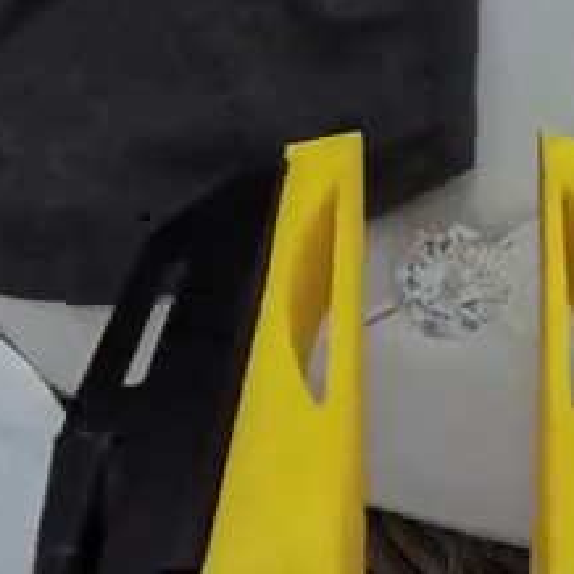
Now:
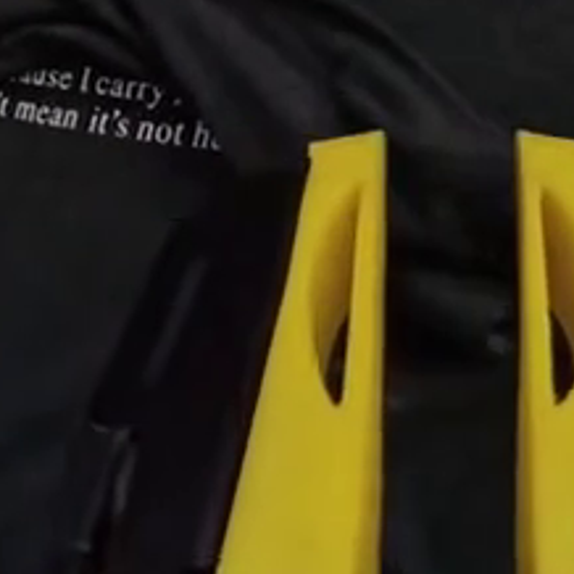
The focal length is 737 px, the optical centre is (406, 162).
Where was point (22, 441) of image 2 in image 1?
out of view
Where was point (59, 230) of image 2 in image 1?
out of view
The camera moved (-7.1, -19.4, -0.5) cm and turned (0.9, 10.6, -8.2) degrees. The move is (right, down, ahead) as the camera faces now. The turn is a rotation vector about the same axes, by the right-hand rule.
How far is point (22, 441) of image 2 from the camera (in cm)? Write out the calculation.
Same point in image 1: out of view, so can't triangulate
Depth by eye ≈ 27.0 cm
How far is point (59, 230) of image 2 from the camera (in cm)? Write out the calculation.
Same point in image 1: out of view, so can't triangulate
Depth by eye ≈ 27.7 cm
